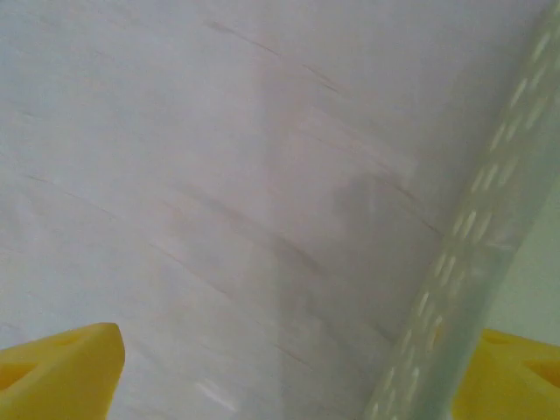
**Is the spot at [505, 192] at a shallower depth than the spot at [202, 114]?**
yes

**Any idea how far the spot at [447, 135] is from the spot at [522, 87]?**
around 3.1 cm

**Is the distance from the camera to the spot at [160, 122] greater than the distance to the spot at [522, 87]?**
yes

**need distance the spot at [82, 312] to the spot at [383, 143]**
around 17.2 cm

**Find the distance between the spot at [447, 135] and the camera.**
around 13.4 cm

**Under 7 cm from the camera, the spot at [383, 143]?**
no

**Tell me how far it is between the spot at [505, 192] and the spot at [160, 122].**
around 14.9 cm

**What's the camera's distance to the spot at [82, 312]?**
around 18.0 cm

